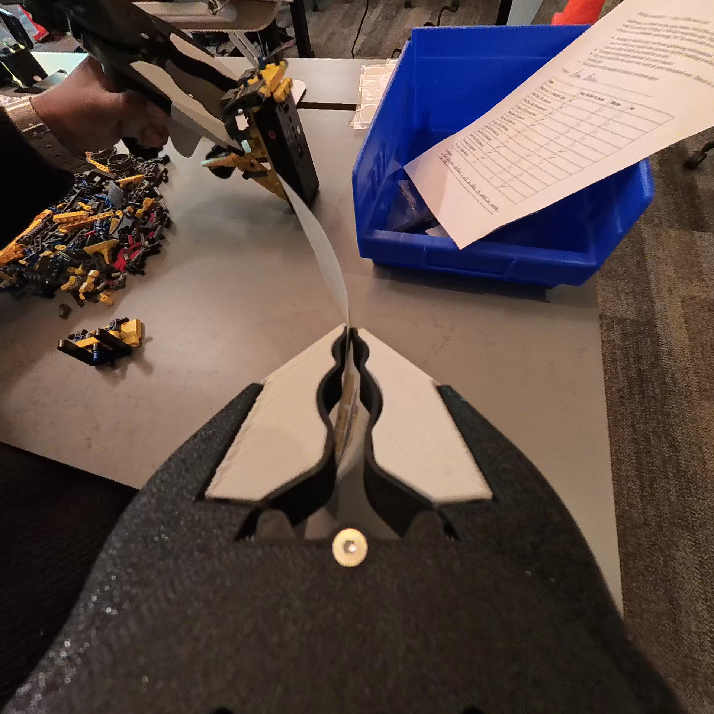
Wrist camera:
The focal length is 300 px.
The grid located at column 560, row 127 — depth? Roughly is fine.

approximately 28 centimeters

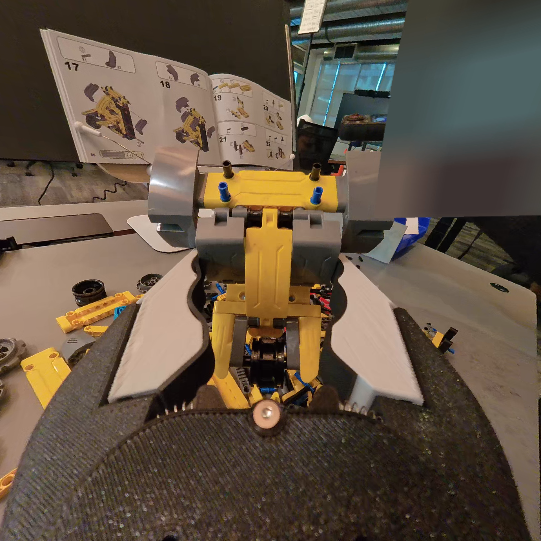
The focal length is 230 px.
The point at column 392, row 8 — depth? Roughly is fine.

approximately 375 centimeters

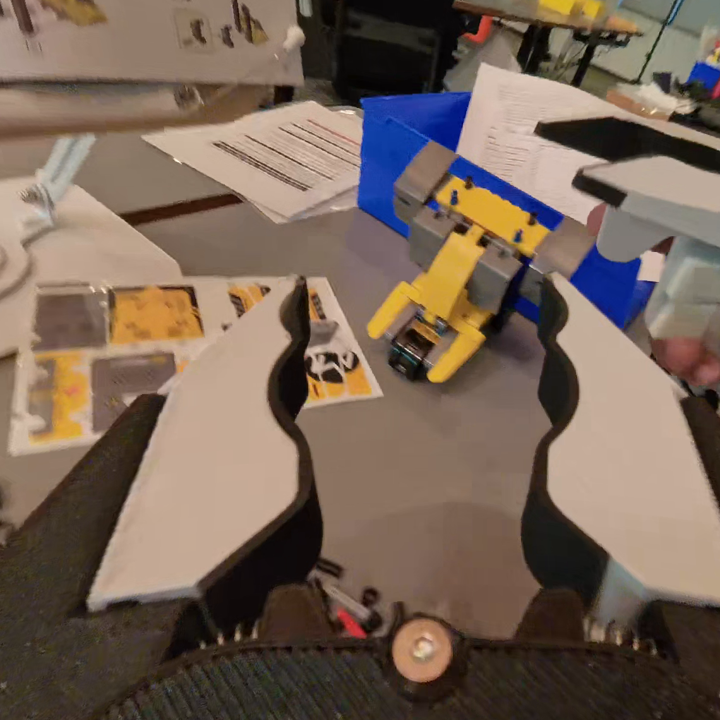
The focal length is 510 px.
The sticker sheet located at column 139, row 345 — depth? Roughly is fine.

approximately 33 centimeters

